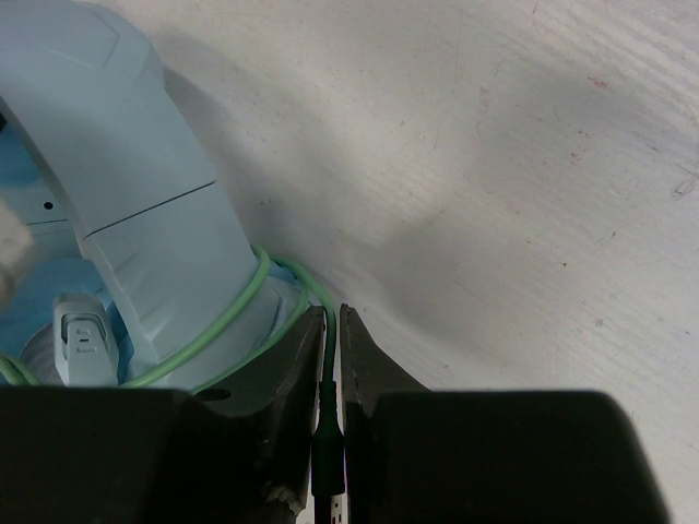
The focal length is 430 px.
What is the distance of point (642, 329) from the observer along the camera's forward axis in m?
0.142

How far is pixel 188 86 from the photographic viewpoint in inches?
7.31

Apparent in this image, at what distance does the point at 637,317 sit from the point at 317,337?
0.107 metres

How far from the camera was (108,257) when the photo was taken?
0.101 m

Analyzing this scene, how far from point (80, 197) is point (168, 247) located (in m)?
0.023

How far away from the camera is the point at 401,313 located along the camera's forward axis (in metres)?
0.179

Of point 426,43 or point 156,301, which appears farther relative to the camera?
point 426,43

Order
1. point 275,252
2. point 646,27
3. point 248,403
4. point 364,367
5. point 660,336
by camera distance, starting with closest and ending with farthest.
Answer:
1. point 248,403
2. point 364,367
3. point 646,27
4. point 660,336
5. point 275,252

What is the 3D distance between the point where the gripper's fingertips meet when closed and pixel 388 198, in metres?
0.051

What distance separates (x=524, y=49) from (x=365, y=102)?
0.055 metres

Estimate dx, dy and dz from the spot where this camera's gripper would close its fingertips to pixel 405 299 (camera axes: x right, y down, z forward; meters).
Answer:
(0.029, -0.004, 0.026)

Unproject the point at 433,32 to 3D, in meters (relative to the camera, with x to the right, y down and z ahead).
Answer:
(0.027, -0.078, 0.140)

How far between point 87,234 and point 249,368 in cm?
4.9

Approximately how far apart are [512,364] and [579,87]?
9.9 cm

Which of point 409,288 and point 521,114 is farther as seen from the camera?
point 409,288

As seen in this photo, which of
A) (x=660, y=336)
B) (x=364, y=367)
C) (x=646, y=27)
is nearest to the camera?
(x=364, y=367)

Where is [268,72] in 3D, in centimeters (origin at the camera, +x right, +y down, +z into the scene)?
(-3.2, -7.8, 16.8)

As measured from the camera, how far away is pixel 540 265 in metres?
0.150

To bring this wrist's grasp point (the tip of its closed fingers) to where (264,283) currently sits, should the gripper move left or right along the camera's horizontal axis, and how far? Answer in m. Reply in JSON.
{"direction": "left", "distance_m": 0.021}

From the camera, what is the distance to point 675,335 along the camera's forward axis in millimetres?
139

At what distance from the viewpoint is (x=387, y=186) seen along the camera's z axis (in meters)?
0.163

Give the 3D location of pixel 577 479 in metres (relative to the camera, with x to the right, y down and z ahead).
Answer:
(0.016, 0.015, 0.030)

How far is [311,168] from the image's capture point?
0.572 feet

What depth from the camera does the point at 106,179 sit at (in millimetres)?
98

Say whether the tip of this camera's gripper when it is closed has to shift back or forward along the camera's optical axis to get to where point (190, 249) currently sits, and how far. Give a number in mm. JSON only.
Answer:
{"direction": "back", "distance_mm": 34}

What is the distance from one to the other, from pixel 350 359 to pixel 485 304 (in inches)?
3.32

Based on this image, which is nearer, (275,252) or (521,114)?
(521,114)
